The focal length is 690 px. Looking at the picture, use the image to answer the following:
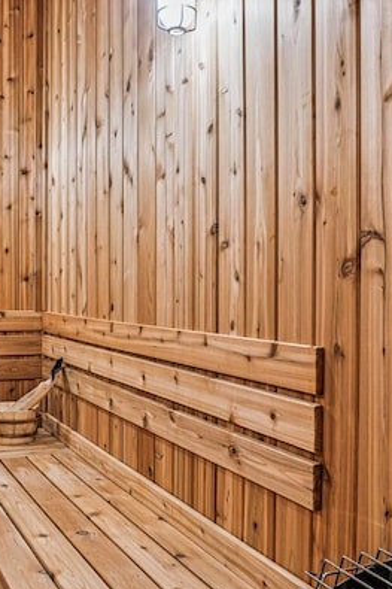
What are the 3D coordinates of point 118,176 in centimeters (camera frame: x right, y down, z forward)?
(-31, -46, 264)

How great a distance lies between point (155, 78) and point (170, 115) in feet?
0.62

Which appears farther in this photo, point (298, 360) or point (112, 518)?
point (112, 518)

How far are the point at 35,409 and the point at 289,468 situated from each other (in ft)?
5.99

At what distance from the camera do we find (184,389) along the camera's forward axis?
2.15 metres

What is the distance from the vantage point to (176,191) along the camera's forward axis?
7.27 ft

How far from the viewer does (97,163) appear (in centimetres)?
283

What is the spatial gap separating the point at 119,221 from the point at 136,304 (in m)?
0.36

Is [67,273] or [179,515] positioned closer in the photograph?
[179,515]

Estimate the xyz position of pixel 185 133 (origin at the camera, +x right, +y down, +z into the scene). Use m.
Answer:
(-0.04, -0.51, 2.17)

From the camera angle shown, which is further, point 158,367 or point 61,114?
point 61,114

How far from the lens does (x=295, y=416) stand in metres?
1.67

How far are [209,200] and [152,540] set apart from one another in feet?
3.35

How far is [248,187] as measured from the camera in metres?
1.87

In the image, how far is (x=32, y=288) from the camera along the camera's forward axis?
3579 mm

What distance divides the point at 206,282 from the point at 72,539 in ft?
2.83

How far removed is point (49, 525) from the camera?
213 centimetres

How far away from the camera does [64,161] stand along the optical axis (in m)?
3.24

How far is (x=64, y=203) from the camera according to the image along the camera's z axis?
325cm

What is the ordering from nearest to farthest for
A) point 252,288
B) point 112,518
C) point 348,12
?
1. point 348,12
2. point 252,288
3. point 112,518

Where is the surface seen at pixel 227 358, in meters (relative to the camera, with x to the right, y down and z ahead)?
(0.08, 0.18, 1.93)

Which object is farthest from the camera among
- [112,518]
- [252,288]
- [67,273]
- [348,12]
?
[67,273]

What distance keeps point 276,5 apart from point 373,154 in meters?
0.53
